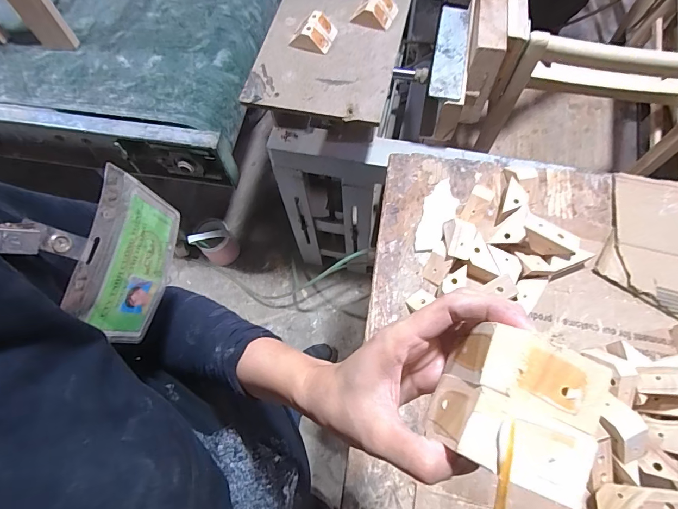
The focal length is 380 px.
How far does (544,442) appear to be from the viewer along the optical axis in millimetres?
187

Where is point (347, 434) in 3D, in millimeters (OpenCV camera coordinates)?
(5, 111, 234)

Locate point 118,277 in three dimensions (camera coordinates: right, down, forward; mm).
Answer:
(-134, 14, 233)

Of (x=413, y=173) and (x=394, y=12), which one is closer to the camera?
(x=413, y=173)

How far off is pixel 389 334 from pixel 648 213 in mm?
657

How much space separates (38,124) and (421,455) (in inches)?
44.40

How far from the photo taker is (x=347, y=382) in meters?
0.244

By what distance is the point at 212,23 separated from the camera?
101.1cm

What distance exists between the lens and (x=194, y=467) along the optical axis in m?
0.228

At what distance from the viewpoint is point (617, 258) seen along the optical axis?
61.7 cm

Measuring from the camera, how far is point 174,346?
34.1cm

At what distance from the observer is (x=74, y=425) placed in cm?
18.2

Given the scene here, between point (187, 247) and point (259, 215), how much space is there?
0.295 m

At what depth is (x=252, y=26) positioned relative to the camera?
1.050 meters

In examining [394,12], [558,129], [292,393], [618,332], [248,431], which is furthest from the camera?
[558,129]

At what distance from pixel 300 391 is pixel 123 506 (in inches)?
4.70

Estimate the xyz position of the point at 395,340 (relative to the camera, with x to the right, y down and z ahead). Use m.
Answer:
(0.034, 0.052, 0.232)

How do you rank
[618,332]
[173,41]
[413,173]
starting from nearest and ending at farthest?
[618,332] → [413,173] → [173,41]

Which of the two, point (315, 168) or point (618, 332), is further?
point (315, 168)

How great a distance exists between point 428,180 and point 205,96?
596 millimetres

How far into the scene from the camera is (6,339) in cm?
16.3

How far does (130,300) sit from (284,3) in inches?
31.88

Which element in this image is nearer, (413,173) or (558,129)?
(413,173)
